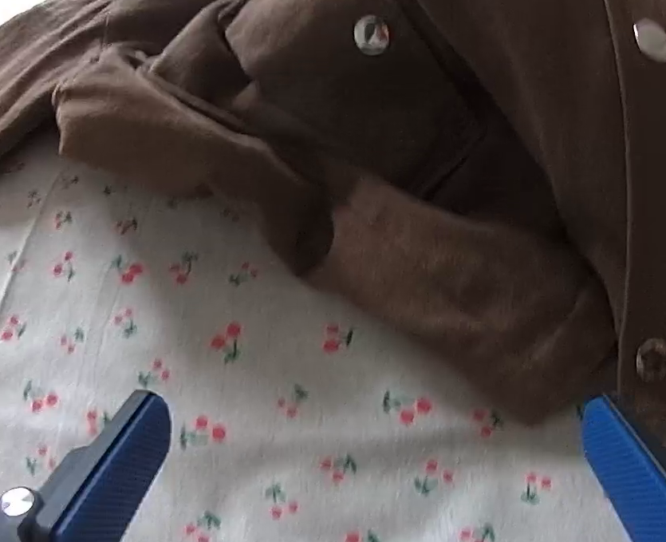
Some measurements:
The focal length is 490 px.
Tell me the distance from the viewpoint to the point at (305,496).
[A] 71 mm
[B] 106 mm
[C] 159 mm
[C]
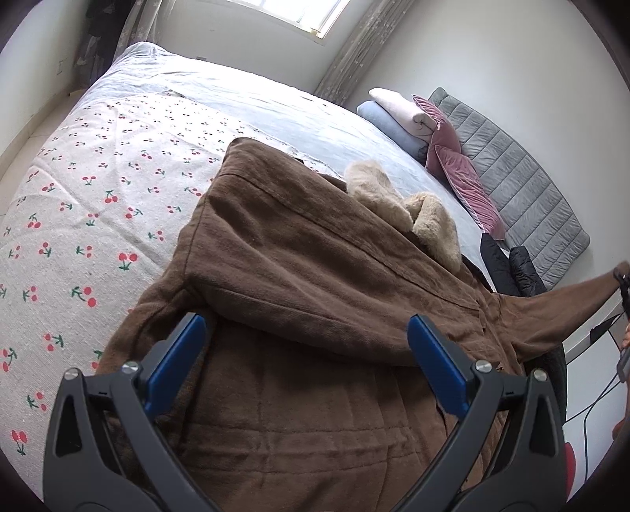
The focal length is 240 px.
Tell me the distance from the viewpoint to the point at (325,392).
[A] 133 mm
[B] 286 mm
[A]
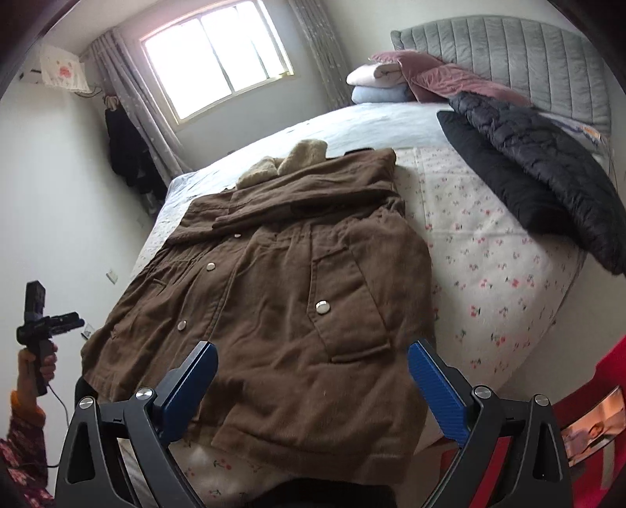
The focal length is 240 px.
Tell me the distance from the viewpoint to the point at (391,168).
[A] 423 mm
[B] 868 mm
[A]
